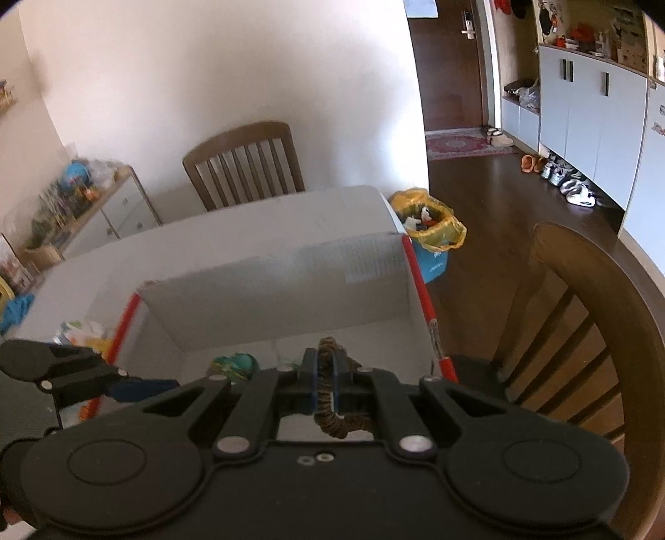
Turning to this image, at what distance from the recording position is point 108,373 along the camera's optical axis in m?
0.159

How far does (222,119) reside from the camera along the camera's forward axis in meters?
1.064

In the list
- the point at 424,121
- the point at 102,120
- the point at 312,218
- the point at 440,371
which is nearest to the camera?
the point at 440,371

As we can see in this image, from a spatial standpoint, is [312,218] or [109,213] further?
[109,213]

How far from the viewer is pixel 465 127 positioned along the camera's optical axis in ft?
8.158

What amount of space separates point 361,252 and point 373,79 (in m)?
1.040

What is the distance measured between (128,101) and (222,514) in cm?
145.8

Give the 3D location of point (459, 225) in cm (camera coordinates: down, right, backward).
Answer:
(-23.1, 52.8, -113.3)

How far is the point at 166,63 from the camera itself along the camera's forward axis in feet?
2.807

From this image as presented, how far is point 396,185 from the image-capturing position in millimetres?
1305

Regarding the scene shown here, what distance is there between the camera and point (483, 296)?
4.035 ft

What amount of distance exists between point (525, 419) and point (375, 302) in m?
0.245

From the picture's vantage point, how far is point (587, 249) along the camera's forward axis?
0.950 ft

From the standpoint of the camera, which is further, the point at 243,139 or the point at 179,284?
the point at 243,139

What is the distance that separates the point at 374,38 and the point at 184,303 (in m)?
1.117

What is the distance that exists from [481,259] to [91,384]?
1540 mm

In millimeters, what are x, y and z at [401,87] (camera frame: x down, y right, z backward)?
(-754, 290, -990)

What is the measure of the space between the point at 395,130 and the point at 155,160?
3.429ft

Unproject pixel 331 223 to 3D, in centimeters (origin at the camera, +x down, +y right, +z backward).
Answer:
(-9.4, 0.8, -47.8)

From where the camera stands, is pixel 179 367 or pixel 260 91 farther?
pixel 260 91

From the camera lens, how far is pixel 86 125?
96.2 cm

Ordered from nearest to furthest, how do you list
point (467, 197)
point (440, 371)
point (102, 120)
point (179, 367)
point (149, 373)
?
point (440, 371) → point (149, 373) → point (179, 367) → point (102, 120) → point (467, 197)

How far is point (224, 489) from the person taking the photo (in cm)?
4.3
